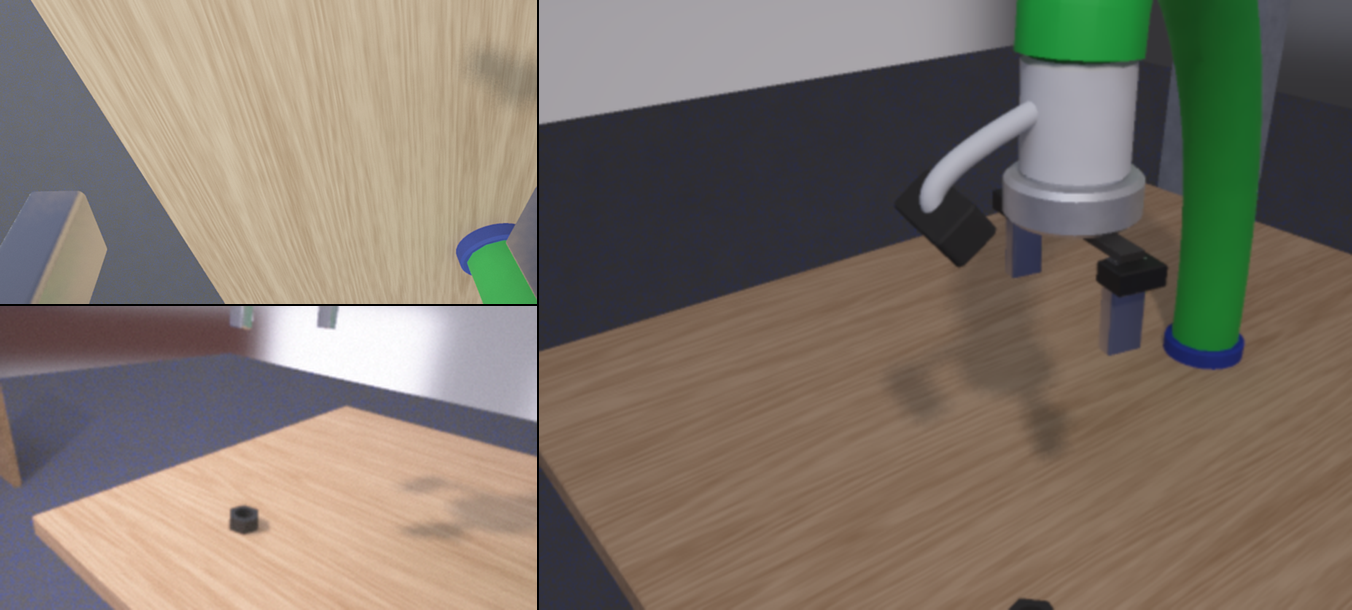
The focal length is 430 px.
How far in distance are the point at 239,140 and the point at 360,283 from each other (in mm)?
301

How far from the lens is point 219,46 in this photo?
361 millimetres

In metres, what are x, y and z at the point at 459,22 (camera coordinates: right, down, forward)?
(0.154, -0.105, 0.347)

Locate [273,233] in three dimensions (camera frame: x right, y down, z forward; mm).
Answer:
(5, 100, 526)

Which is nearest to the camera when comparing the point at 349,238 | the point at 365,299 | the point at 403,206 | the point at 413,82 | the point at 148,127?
the point at 413,82

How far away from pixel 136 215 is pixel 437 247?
4.574 ft

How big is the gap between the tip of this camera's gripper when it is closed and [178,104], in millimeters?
314

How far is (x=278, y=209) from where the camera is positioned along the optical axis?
1.630 ft

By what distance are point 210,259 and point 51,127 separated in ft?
3.614

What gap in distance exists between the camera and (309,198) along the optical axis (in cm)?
48.5

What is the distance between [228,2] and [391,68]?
0.151 metres

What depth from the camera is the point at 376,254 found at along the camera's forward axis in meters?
0.554

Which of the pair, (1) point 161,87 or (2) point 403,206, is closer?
(1) point 161,87

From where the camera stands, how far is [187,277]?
200.7 centimetres

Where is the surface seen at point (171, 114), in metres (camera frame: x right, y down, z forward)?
(-0.092, -0.036, 0.408)

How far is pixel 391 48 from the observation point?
0.363 metres

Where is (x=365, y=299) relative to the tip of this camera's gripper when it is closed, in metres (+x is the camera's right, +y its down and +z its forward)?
(0.132, 0.198, 0.520)

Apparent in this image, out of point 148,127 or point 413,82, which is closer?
point 413,82

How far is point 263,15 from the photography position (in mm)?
344

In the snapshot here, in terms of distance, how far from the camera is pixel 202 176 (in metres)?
0.462

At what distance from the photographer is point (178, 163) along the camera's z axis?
1.476 feet

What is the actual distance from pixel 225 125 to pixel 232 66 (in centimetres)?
6.5

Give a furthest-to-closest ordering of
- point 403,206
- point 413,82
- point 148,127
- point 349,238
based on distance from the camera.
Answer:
1. point 349,238
2. point 403,206
3. point 148,127
4. point 413,82

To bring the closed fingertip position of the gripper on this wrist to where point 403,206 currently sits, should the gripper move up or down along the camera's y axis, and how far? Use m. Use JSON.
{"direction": "down", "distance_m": 0.047}

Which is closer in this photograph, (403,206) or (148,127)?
(148,127)

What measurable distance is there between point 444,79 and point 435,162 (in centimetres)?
10.1

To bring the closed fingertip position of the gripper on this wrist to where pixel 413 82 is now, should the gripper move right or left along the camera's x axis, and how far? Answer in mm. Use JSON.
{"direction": "right", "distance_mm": 120}
